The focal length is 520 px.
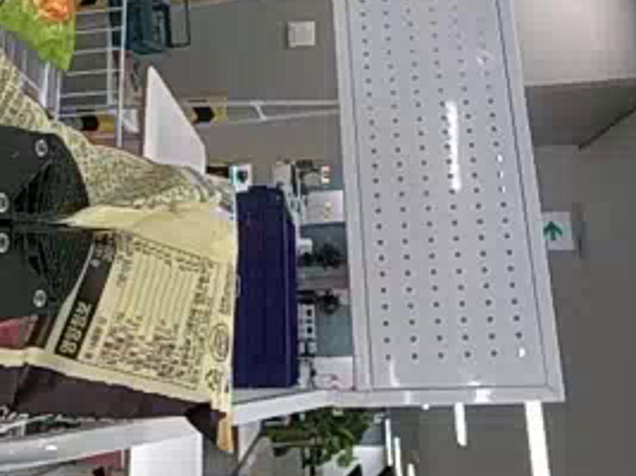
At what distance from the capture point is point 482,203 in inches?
21.19

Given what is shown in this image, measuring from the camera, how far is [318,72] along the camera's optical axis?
2366mm

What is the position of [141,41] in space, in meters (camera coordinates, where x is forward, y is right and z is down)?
(1.888, -0.674, -0.751)

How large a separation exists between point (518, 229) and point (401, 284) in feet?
0.424

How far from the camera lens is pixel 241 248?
4.454 feet

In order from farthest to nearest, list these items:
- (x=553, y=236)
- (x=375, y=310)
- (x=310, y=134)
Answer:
(x=553, y=236), (x=310, y=134), (x=375, y=310)

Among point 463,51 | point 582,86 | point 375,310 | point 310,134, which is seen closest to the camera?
point 375,310

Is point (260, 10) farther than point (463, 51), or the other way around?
point (260, 10)

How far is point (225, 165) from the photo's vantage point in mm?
3063

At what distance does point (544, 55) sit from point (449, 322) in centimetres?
216.2

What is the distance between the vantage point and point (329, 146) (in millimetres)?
2856

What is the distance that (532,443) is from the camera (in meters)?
3.588

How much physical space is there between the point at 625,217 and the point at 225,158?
2.074m

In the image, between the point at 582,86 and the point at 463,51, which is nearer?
the point at 463,51

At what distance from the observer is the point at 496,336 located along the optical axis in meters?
0.511

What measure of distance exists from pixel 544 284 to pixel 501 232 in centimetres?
6.3

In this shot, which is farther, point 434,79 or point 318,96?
point 318,96

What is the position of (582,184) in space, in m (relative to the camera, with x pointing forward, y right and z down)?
(3.055, 1.476, -0.305)

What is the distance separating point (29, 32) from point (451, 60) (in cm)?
44.6

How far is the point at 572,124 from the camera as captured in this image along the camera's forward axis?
8.976 feet

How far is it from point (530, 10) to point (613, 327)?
1.611 m

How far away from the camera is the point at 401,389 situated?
497mm

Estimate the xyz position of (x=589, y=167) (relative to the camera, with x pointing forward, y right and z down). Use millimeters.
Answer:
(2971, 1475, -389)
